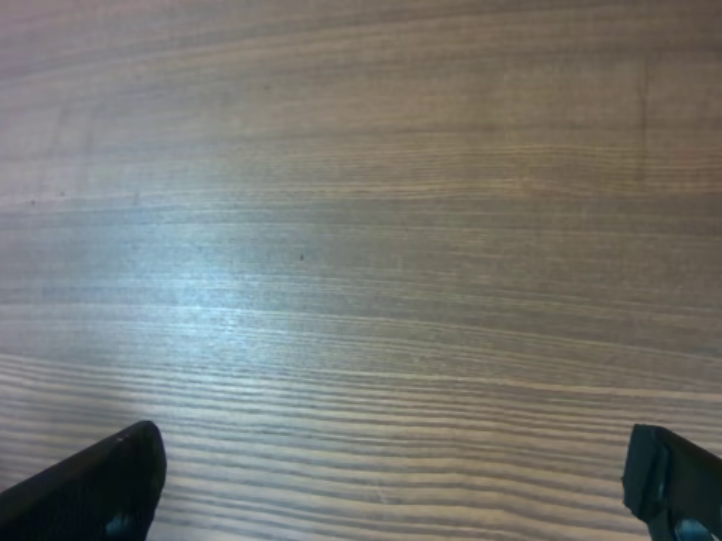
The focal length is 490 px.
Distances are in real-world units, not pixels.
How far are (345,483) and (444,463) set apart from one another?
0.062m

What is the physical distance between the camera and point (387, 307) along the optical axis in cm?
31.7

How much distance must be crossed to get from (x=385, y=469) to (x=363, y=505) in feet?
0.080

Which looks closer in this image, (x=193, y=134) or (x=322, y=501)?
(x=322, y=501)

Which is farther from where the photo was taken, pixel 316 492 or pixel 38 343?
pixel 38 343

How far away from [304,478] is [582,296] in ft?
0.664

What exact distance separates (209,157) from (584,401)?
0.323 m

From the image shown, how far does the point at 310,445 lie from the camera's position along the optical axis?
308mm

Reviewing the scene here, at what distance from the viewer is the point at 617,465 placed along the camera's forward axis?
9.96 inches

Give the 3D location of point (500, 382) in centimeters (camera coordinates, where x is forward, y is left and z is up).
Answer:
(28.3, -8.3, -6.6)

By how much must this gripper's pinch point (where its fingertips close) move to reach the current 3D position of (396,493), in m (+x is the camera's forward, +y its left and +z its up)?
(0.189, -0.013, -0.096)

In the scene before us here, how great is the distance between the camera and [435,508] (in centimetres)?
27.6

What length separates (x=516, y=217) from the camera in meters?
0.308

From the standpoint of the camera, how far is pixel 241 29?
1.403 ft

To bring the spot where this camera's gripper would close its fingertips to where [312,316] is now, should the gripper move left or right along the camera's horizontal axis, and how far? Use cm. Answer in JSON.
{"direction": "left", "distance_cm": 4.0}

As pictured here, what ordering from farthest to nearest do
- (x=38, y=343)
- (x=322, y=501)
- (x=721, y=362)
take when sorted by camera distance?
(x=38, y=343) → (x=322, y=501) → (x=721, y=362)

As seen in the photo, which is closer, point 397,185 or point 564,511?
point 564,511

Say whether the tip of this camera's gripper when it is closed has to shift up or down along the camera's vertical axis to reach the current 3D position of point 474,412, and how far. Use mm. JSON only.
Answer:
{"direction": "down", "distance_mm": 49}

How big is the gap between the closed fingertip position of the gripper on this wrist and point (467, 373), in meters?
0.206

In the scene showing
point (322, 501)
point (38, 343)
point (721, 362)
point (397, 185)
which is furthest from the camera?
point (38, 343)

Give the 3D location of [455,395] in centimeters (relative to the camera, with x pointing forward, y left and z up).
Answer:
(28.9, -5.7, -7.5)

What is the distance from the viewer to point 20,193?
17.54 inches

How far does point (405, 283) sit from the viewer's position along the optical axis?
31.8 cm

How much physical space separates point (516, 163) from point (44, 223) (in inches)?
15.09

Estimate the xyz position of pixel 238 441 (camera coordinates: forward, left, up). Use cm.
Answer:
(32.3, 7.8, -11.0)

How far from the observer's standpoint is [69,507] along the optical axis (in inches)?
2.84

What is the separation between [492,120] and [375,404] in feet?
0.680
